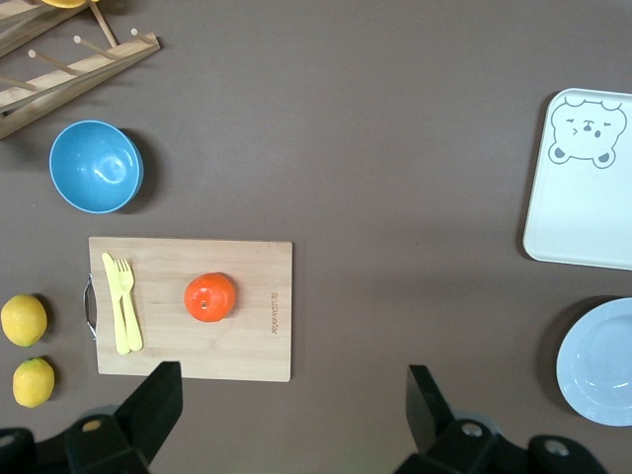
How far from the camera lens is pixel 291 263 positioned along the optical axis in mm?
619

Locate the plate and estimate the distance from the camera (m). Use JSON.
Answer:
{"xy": [596, 360], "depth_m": 0.637}

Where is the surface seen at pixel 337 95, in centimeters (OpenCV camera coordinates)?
(2.8, -22.4, 58.7)

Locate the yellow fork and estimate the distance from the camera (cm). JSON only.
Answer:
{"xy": [128, 308], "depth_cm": 62.8}

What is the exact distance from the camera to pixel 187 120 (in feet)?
1.956

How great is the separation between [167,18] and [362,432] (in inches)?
29.34

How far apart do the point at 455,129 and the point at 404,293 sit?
27.2 centimetres

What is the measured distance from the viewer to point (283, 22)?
572 mm

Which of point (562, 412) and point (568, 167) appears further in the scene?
point (562, 412)

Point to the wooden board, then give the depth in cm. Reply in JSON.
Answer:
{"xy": [248, 346], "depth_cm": 64.1}

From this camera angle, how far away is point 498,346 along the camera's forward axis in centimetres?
64.2

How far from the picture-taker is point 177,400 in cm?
14.6

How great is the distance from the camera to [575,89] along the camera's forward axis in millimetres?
575

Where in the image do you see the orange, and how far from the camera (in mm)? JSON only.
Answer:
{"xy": [209, 298], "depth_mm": 569}

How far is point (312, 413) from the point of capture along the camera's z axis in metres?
0.665

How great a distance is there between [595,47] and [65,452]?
0.756 metres

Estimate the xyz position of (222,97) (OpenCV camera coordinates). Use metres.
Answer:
(-0.149, -0.223, 0.590)

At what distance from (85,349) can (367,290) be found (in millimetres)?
496

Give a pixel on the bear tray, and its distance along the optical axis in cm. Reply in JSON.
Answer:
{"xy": [582, 212], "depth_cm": 60.0}

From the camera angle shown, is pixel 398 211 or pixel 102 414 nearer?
pixel 102 414

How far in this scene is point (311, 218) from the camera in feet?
2.020

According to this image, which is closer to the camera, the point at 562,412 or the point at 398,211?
the point at 398,211
